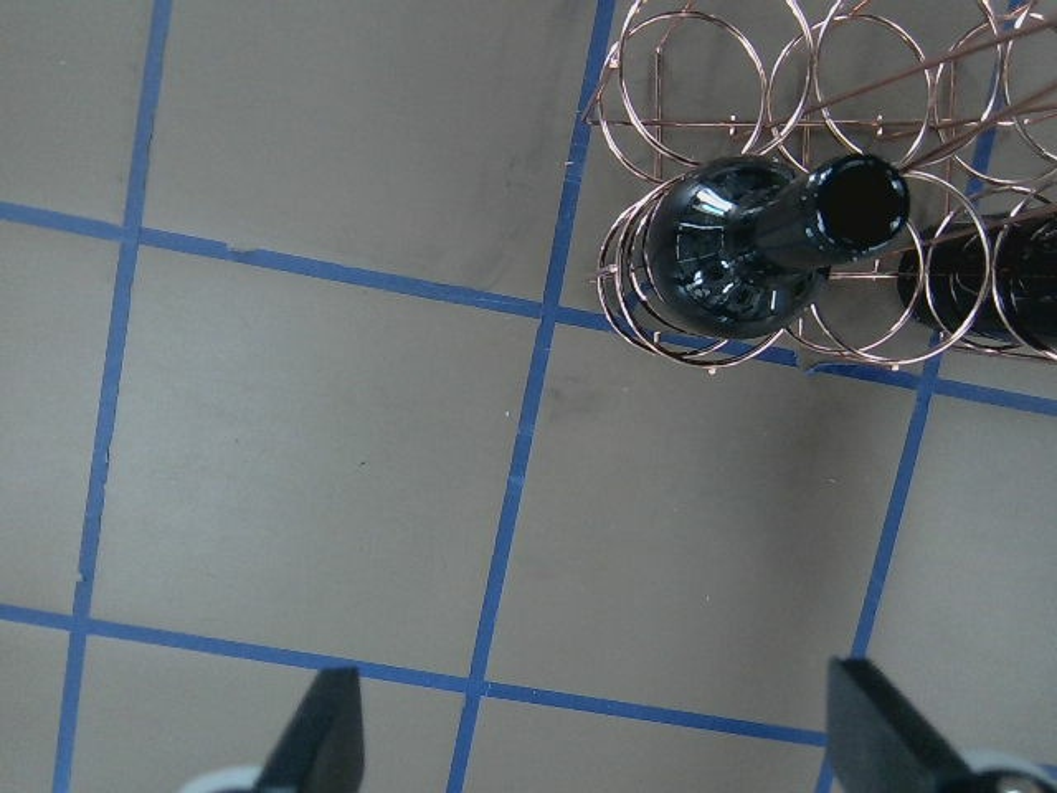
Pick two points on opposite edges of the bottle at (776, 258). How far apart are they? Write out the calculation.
Physical size ~ 6.3 cm
Edges: (774, 163), (778, 330)
Apparent size = sqrt((778 - 774)**2 + (330 - 163)**2) = 167 px
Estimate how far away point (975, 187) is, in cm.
45.6
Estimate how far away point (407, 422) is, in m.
0.46
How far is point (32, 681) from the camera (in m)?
0.47
